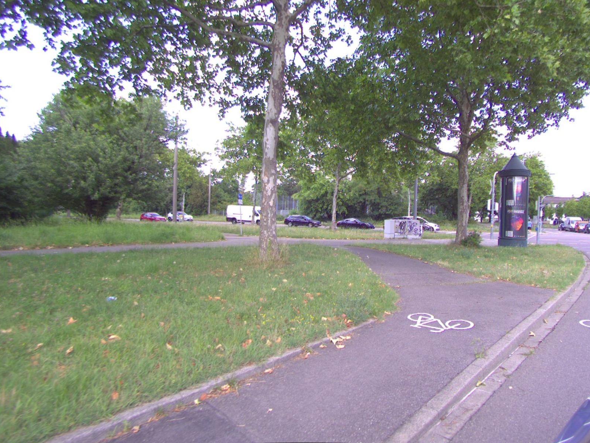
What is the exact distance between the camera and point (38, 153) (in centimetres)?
2241

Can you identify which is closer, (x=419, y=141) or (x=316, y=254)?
(x=316, y=254)

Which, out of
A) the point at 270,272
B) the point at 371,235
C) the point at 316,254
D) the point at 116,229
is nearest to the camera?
the point at 270,272

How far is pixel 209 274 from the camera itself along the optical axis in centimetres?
740

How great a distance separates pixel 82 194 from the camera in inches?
832

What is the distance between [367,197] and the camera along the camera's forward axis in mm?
57222

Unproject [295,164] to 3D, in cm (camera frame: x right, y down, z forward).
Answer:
(9, -455, 3036)

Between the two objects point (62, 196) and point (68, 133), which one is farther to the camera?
point (68, 133)

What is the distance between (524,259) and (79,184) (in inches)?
822

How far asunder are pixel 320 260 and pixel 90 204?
18.7 m

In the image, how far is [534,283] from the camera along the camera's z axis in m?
7.75

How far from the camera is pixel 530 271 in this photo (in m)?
9.10

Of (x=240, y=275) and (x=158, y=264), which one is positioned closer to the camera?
(x=240, y=275)

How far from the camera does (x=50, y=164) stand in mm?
20504

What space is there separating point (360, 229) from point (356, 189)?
24256 millimetres

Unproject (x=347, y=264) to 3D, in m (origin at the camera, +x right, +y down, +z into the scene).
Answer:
(1.32, 1.05, 9.19)

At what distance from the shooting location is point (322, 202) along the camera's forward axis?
60334 mm

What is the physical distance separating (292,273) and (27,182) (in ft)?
67.1

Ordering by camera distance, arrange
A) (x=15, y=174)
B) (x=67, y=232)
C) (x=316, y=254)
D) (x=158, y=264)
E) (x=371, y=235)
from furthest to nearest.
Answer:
(x=371, y=235)
(x=15, y=174)
(x=67, y=232)
(x=316, y=254)
(x=158, y=264)

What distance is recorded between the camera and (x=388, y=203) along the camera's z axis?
57.8 m

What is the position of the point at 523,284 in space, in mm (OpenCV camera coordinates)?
(4888, 1289, 7702)

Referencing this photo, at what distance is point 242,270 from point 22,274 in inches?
164

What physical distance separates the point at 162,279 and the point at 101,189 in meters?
15.4
